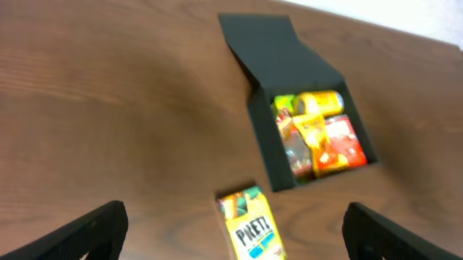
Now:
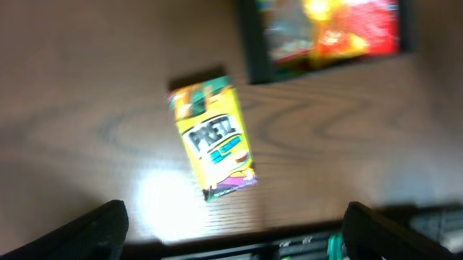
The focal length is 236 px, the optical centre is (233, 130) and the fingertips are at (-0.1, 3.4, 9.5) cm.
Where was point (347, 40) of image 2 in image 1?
[334, 158]
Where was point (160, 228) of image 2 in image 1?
out of view
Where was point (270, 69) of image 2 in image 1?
[293, 177]
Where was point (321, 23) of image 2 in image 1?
[316, 148]
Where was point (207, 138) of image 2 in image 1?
[250, 234]
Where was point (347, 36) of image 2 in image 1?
[334, 155]
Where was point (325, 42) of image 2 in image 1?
[321, 160]
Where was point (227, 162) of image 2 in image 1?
[266, 254]
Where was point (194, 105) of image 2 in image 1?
[239, 207]
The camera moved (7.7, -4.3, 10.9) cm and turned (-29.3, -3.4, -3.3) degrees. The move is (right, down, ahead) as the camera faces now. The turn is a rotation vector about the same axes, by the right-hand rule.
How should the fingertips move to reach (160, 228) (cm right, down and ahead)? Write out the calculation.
In image 1: out of view, so can't triangulate
Depth ≈ 32.4 cm
Right of the camera = (x − centre x) × depth ÷ focal length = (160 − 233) × 32.4 ÷ 236 = -10.0 cm
Down from the camera = (y − centre y) × depth ÷ focal length = (228 − 130) × 32.4 ÷ 236 = 13.5 cm
From the fingertips = (right, down, depth) − fingertips = (-10.0, 13.5, 32.4) − (-0.1, 3.4, 9.5) = (-9.9, 10.1, 22.9) cm
Is that point where the fingertips would close? no
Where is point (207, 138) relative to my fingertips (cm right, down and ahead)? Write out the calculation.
In image 1: (250, 234)
Lens distortion: small
With the camera's turn undone = (250, 234) rotated by (29.3, 3.4, 3.3) degrees = (260, 109)
Shift in x = 260 − 207 = 53 px
Pixels from centre = 260 − 233 = 27 px
Depth = (focal length × move right − pixels from centre × move ahead) ÷ shift = (236 × 7.7 − 27 × 10.9) ÷ 53 = (1817.2 − 294.3) ÷ 53 = 1522.9 ÷ 53 = 28.7 cm
Right of the camera = (x − centre x) × depth ÷ focal length = (207 − 233) × 28.7 ÷ 236 = -3.2 cm
Down from the camera = (y − centre y) × depth ÷ focal length = (138 − 130) × 28.7 ÷ 236 = 1.0 cm
From the fingertips = (right, down, depth) − fingertips = (-3.2, 1.0, 28.7) − (-0.1, 3.4, 9.5) = (-3.1, -2.4, 19.2) cm
Is that point where the fingertips would close? no
